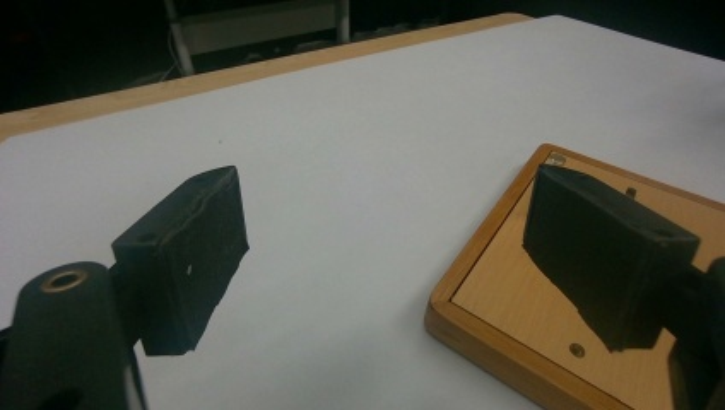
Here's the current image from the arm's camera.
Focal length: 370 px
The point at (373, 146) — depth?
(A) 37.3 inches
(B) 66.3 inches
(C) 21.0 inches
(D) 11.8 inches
D

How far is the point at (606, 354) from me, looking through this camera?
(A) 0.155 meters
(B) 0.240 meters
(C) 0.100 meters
A

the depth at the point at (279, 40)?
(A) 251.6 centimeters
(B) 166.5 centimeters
B

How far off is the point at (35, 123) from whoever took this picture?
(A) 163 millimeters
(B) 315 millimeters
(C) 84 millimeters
B

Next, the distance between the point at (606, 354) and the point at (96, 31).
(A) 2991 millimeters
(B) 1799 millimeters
B

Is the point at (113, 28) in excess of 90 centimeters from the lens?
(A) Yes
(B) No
A

